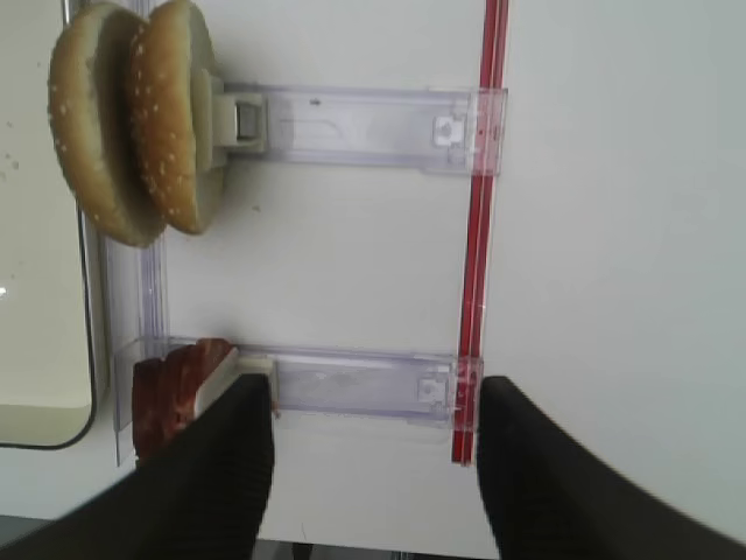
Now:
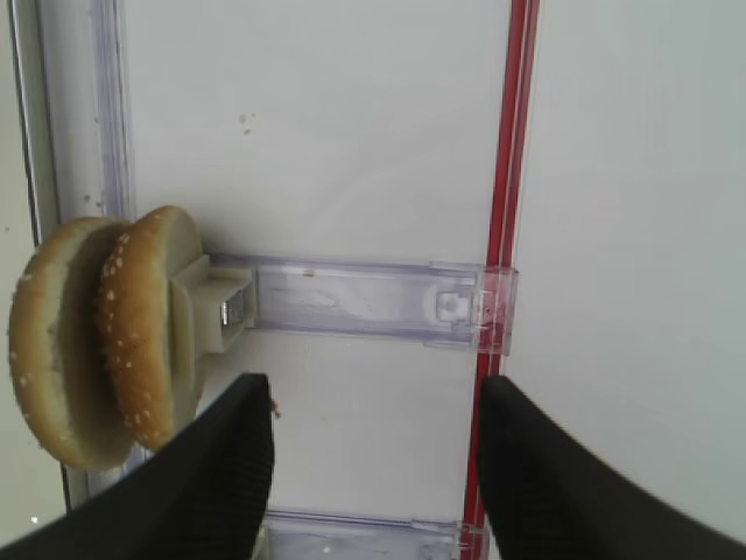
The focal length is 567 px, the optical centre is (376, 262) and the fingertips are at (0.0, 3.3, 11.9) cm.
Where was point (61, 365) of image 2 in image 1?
[97, 98]
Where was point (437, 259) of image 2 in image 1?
[432, 83]
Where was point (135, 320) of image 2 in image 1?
[163, 63]
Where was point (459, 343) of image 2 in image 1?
[454, 167]
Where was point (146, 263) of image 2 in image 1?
[171, 17]
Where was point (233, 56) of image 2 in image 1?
out of view
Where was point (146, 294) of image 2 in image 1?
[172, 38]
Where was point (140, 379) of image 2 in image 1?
[166, 120]
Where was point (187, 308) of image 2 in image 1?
[206, 84]
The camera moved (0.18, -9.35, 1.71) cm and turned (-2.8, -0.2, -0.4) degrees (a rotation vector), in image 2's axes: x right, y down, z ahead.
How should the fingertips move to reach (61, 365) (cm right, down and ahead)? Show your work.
Same point in image 1: (97, 98)
Lens distortion: small
Without the rotation = (97, 98) rotated by (2.8, 0.2, 0.4) degrees = (96, 66)
Shift in y = 66 - 365 = -299 px
Pixels from centre = 66 - 262 = -196 px
Depth = (focal length × move down - pixels from centre × move ahead) / shift = (567 × (-9.35) - (-196) × 1.71) / (-299) = (-5301.45 - (-335.16)) / (-299) = -4966.29 / (-299) = 16.6 cm
Right of the camera = (x - centre x) × depth / focal length = (61 - 376) × 16.6 / 567 = -9.2 cm
Down from the camera = (y - centre y) × depth / focal length = (365 - 262) × 16.6 / 567 = 3.0 cm
From the fingertips = (right, down, depth) - fingertips = (-9.2, 3.0, 16.6) - (0.0, 3.3, 11.9) = (-9.2, -0.3, 4.7) cm
Between the fingers? no
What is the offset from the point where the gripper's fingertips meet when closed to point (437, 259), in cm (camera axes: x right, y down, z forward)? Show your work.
Same point in image 1: (432, 83)
Lens distortion: small
Without the rotation = (432, 83) rotated by (2.8, 0.2, 0.4) degrees = (436, 52)
Shift in y = 52 - 259 = -207 px
Pixels from centre = 52 - 262 = -210 px
Depth = (focal length × move down - pixels from centre × move ahead) / shift = (567 × (-9.35) - (-210) × 1.71) / (-207) = (-5301.45 - (-359.1)) / (-207) = -4942.35 / (-207) = 23.9 cm
Right of the camera = (x - centre x) × depth / focal length = (437 - 376) × 23.9 / 567 = 2.6 cm
Down from the camera = (y - centre y) × depth / focal length = (259 - 262) × 23.9 / 567 = -0.1 cm
From the fingertips = (right, down, depth) - fingertips = (2.6, -0.1, 23.9) - (0.0, 3.3, 11.9) = (2.6, -3.4, 12.0) cm
Between the fingers? no
